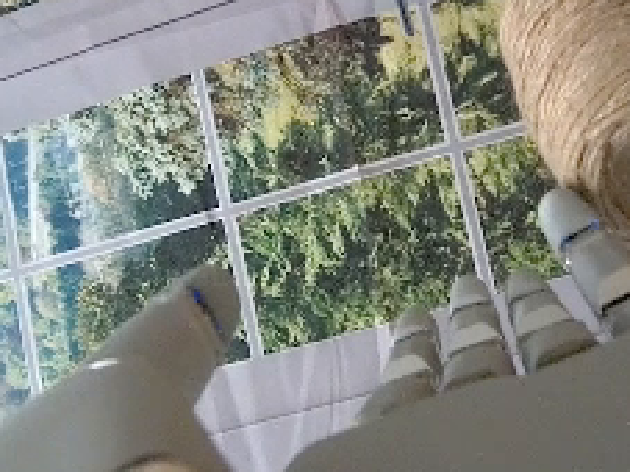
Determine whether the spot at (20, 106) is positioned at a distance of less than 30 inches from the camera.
yes
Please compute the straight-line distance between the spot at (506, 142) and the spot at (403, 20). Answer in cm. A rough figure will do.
13 centimeters
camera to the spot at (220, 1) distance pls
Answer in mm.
540 millimeters
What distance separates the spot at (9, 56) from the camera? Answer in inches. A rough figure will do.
23 inches
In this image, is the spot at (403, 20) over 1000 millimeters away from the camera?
no
